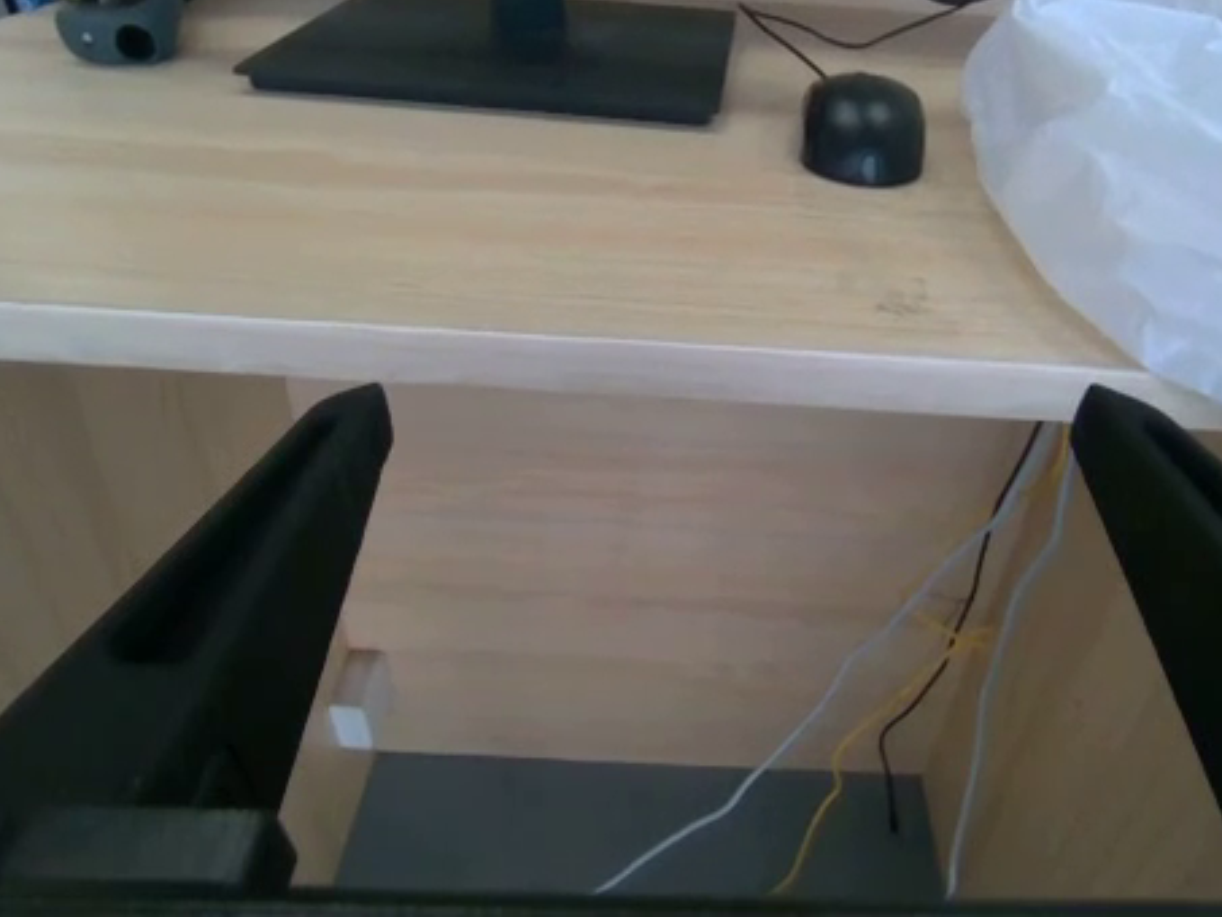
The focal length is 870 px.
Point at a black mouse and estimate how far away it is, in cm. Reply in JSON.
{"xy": [864, 144], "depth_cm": 35.7}
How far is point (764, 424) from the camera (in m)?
0.812
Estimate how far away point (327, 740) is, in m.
0.962
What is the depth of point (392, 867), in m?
1.014
